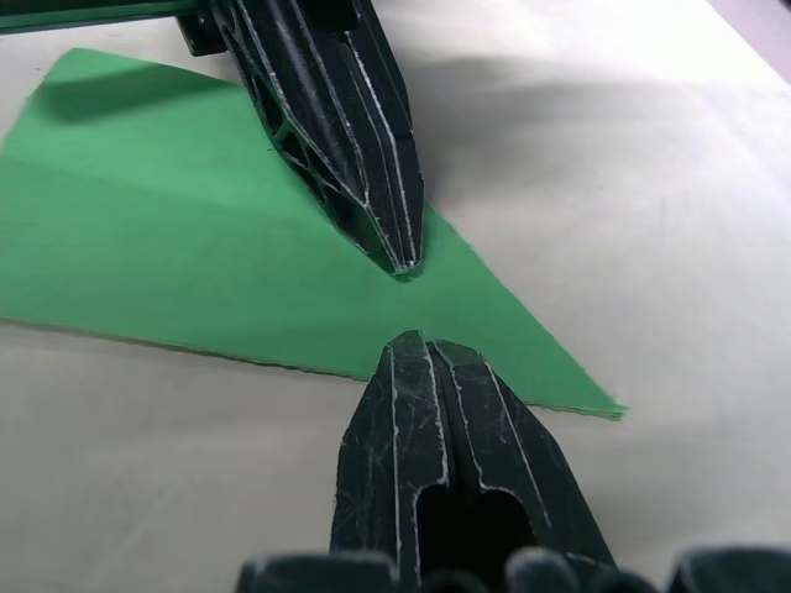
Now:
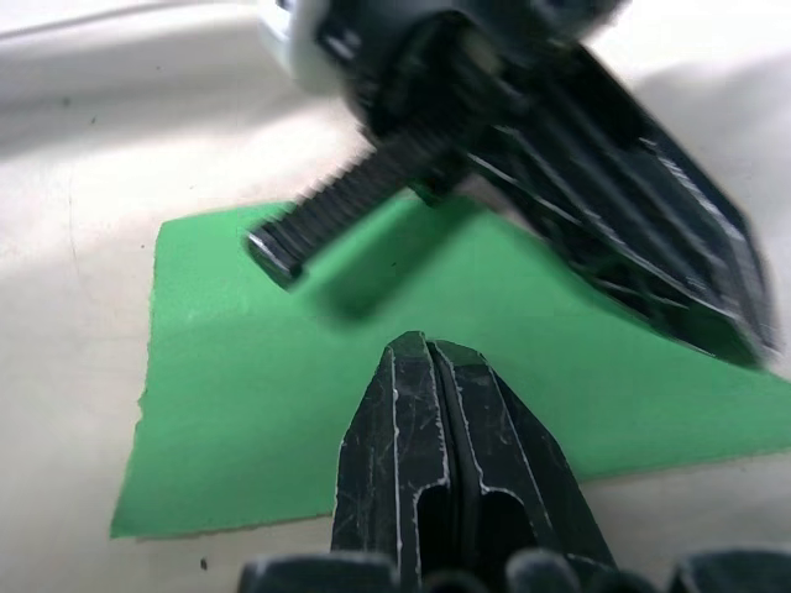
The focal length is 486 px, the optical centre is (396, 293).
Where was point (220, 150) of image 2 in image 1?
hidden
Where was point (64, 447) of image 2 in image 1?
out of view
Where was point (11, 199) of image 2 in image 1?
out of view
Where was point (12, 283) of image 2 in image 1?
out of view
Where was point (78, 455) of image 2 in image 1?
out of view
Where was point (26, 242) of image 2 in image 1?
out of view
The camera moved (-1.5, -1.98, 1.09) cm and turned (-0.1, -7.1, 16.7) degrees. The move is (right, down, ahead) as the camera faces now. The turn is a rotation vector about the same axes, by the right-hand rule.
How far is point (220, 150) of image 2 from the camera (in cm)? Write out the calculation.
Match in image 1: hidden, so can't triangulate
Depth by eye: about 16.4 cm
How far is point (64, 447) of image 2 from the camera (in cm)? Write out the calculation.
Match in image 1: out of view, so can't triangulate
Depth by eye: about 10.9 cm
